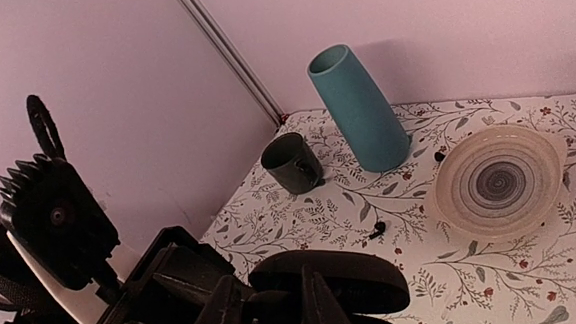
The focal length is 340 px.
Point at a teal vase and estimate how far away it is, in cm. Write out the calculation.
Position in the image: (360, 110)
Edge pixels: (336, 122), (383, 95)
Size in pixels = sqrt((383 - 336)^2 + (122 - 95)^2) = 54 px
Physical size: about 8.3 cm
Depth = focal length * physical size / size in pixels = 340 * 8.3 / 54 = 52.3 cm
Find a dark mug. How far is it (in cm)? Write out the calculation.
Position in the image: (289, 159)
Edge pixels: (275, 139), (308, 191)
Size in pixels = sqrt((308 - 275)^2 + (191 - 139)^2) = 62 px
Physical size: about 11.8 cm
Depth = focal length * physical size / size in pixels = 340 * 11.8 / 62 = 64.7 cm
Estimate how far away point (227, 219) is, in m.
0.706
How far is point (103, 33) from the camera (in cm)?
65.4
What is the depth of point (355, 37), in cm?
60.3
